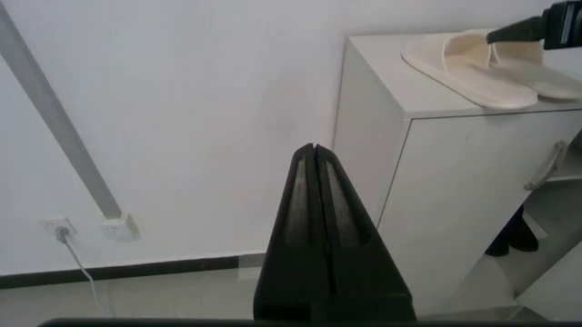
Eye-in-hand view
Find the distance between the spot at pixel (224, 256) and the camera. Tell me briefly. Roughly 1.031 m.
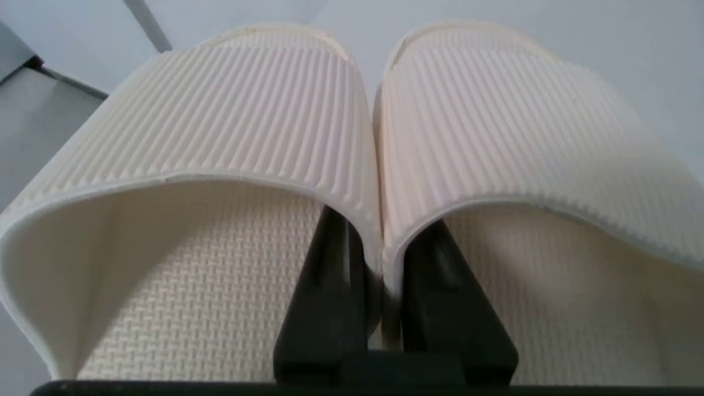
Find the distance between the spot at pixel (61, 50) and the camera. Tell me briefly. Roughly 1.051 m.
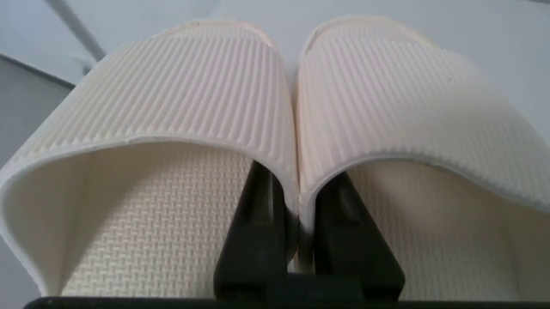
Find the distance between the spot at pixel (291, 25) and the camera. Tell me briefly. Roughly 0.344 m.
